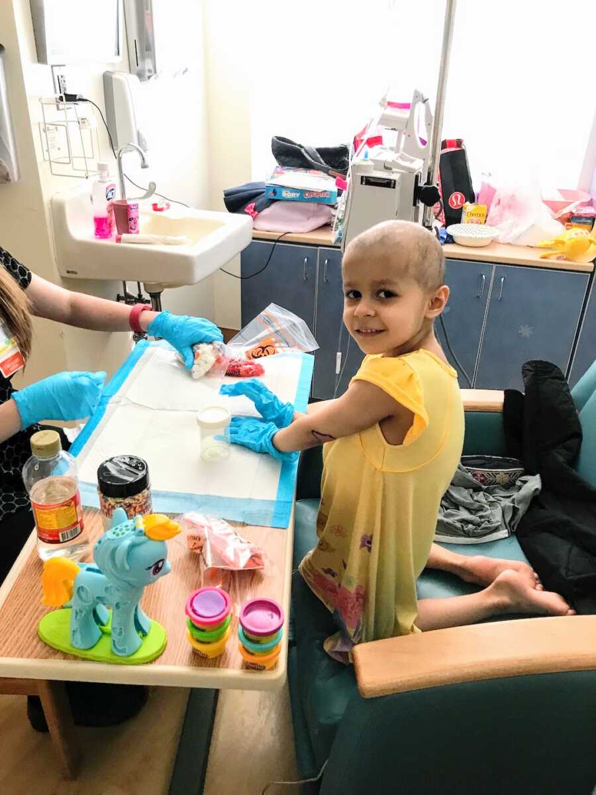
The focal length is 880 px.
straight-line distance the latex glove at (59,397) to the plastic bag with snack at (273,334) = 2 ft.
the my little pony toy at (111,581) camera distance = 4 ft.
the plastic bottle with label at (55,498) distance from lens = 4 ft.
